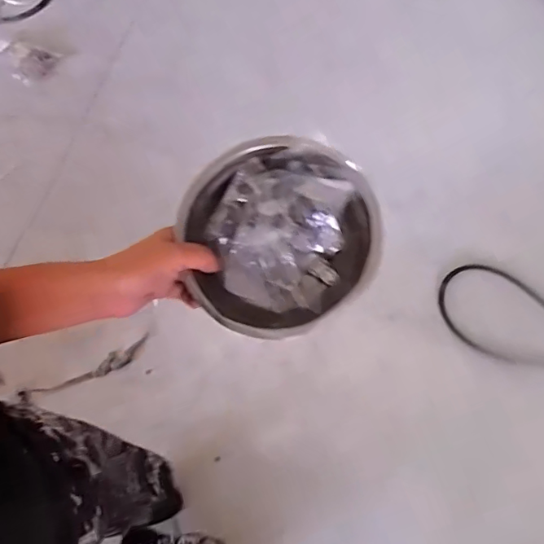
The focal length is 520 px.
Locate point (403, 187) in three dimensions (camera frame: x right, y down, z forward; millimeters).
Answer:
(428, -275, 1666)

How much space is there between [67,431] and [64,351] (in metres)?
0.92

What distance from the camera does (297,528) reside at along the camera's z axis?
1.35m

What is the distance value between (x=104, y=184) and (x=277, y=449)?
3.465 ft

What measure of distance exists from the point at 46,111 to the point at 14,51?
26.0 centimetres

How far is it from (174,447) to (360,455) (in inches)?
19.00

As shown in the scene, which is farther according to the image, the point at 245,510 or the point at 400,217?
the point at 400,217

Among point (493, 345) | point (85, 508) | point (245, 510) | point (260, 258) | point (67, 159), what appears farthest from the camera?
point (67, 159)

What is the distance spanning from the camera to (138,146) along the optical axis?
1832 millimetres

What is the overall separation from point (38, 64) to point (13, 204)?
1.772ft

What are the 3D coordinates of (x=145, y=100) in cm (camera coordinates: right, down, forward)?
(-46.3, -62.7, 185.0)

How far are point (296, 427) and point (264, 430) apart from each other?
85mm

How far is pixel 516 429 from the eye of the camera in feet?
4.78

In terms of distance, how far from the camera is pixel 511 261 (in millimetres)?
1525

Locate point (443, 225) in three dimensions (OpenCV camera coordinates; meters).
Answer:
(0.527, -0.143, 1.584)

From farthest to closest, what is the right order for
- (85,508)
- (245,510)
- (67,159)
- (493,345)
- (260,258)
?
(67,159), (493,345), (245,510), (85,508), (260,258)

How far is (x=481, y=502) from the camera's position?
4.701 ft

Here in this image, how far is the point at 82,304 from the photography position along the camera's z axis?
0.43m

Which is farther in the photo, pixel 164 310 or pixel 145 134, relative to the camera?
pixel 145 134

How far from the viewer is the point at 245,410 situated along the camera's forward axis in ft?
4.65

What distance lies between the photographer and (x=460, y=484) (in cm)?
146.6

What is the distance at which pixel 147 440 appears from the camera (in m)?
1.37
